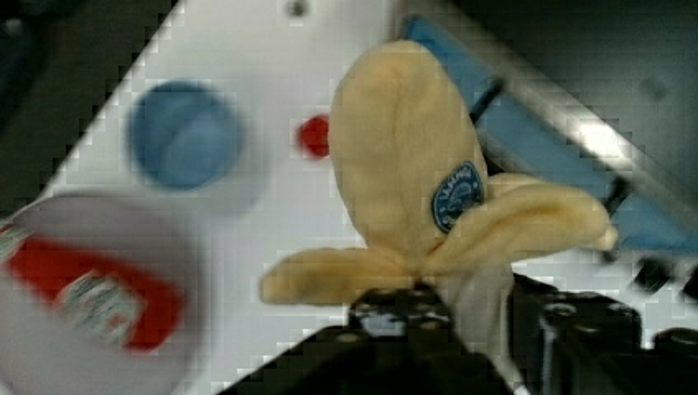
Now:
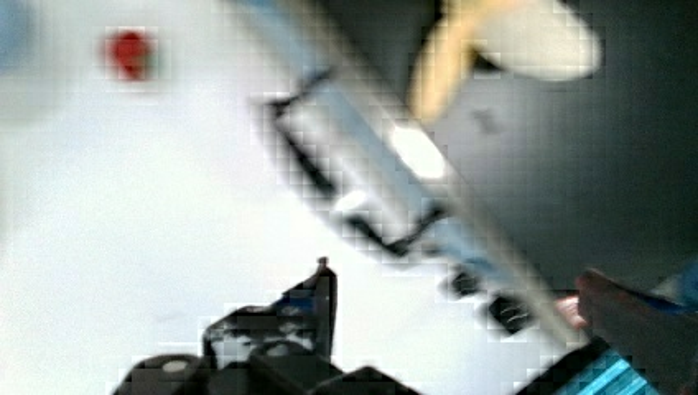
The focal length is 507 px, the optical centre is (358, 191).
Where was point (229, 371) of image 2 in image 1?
on the gripper
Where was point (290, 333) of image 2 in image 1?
on the gripper
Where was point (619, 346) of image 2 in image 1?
on the gripper
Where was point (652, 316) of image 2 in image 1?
on the gripper
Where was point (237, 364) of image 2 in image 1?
on the gripper
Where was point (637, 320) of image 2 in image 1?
on the gripper
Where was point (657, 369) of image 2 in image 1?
on the gripper
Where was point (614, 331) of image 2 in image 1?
on the gripper
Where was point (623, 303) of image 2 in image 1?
on the gripper
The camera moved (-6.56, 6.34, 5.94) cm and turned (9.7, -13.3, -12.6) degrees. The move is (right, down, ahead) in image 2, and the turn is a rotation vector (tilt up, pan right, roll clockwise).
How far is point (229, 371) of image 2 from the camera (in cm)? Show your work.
In image 1: it moves with the camera, so can't triangulate
Depth by eye ≈ 10.3 cm
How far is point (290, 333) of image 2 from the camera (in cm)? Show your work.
In image 1: it moves with the camera, so can't triangulate
Depth by eye ≈ 11.2 cm
